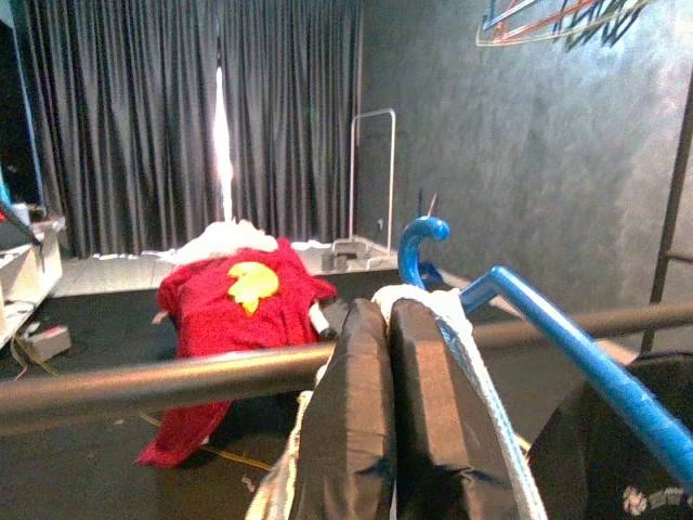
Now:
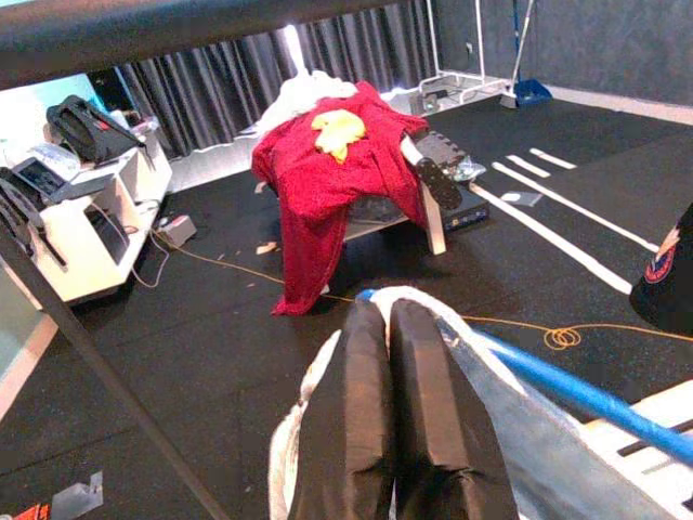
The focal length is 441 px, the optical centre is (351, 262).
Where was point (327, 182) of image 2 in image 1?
[232, 331]
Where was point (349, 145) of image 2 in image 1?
[260, 299]
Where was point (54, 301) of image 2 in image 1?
out of view
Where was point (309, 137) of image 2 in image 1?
[223, 282]
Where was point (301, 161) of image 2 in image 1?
[211, 305]
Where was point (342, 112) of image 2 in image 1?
[260, 265]
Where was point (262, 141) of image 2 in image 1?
[174, 273]
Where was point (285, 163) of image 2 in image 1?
[194, 302]
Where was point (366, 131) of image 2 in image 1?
[279, 289]
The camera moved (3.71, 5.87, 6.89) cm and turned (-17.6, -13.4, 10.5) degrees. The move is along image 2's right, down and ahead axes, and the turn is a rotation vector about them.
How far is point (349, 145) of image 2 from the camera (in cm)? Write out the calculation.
Same point in image 1: (260, 299)
Lens distortion: small
Corrected for the turn = (260, 299) rotated by (17.6, 13.4, -10.5) degrees = (360, 169)
Disparity in y = 169 - 145 = 24 px
Pixels from centre = 169 - 262 = -93 px
Depth = (focal length · move down - pixels from centre · move ahead) / disparity = (441 · 5.87 - (-93) · 6.89) / 24 = (2588.67 - (-640.77)) / 24 = 3229.44 / 24 = 134.6 cm
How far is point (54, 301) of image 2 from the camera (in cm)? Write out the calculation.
Same point in image 1: out of view, so can't triangulate
Depth ≈ 45.6 cm
